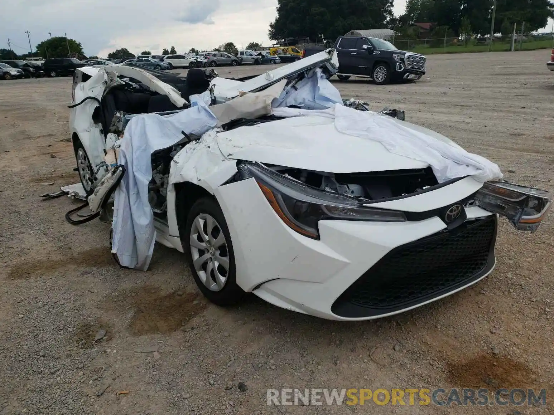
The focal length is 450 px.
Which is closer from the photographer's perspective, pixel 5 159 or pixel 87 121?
pixel 87 121

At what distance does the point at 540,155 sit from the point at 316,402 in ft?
18.4

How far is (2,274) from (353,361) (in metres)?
2.98

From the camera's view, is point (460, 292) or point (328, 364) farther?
point (460, 292)

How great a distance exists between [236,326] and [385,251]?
114 centimetres

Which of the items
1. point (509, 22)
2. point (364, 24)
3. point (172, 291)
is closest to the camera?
point (172, 291)

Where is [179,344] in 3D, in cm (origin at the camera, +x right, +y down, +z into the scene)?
(-60, 84, 274)

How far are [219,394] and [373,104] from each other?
10.5m

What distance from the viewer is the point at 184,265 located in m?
3.72

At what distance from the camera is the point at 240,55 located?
144 feet

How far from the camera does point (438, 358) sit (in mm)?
2506

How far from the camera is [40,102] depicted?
653 inches

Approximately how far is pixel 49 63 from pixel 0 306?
37321 millimetres

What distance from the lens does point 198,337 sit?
9.15ft

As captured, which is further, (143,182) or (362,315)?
(143,182)

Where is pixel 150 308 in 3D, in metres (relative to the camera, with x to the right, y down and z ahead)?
(-0.89, 0.71, 3.14)

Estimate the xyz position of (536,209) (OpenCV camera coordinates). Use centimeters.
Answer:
(153, 1, 264)

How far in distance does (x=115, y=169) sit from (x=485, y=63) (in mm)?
22556

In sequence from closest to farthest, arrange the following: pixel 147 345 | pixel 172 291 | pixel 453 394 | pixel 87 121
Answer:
pixel 453 394 → pixel 147 345 → pixel 172 291 → pixel 87 121

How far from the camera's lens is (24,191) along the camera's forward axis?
5.88 m

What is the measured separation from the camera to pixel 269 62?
43.1 m

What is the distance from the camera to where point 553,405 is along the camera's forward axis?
2.15 metres

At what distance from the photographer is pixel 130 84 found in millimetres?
4685
